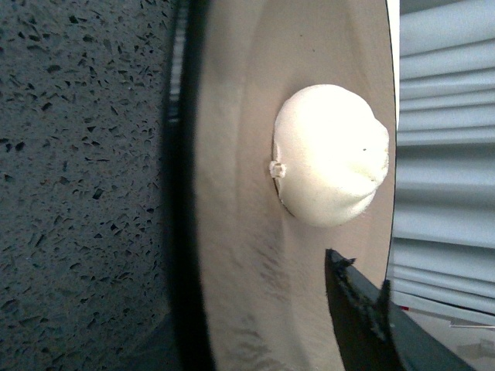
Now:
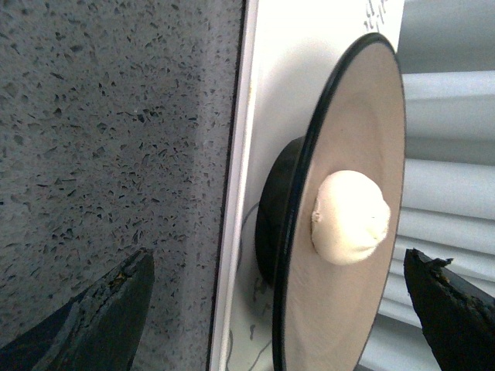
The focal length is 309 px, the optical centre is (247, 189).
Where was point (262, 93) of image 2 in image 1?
out of view
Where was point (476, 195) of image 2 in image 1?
[477, 22]
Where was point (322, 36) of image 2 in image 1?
out of view
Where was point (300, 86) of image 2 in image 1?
out of view
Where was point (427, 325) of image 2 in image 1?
on the gripper
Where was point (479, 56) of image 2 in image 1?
out of view
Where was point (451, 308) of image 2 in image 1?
on the gripper
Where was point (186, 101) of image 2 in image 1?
out of view
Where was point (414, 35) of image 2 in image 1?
out of view
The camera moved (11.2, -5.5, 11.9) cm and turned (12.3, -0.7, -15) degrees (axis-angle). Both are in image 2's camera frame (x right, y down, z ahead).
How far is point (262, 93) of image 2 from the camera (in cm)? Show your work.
In image 1: out of view, so can't triangulate
Estimated depth ≈ 16.6 cm
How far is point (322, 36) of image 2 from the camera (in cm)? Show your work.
In image 1: out of view, so can't triangulate
Estimated depth ≈ 22.0 cm
